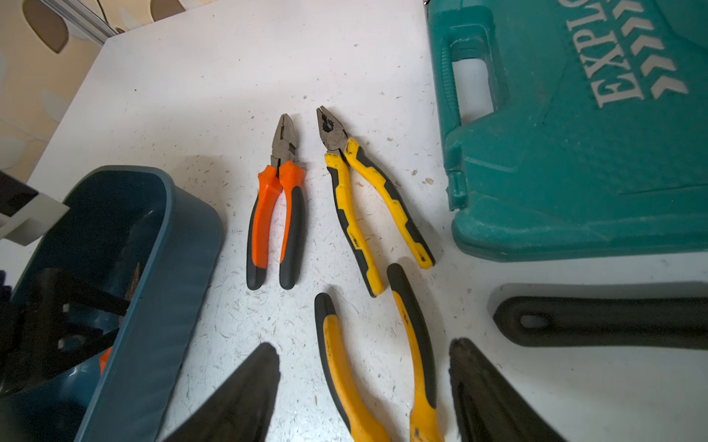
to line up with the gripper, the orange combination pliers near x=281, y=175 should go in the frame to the right.
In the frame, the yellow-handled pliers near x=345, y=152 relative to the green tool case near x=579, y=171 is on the left.
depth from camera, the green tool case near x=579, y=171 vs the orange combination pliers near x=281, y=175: closer
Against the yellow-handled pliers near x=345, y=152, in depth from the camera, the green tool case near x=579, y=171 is closer.
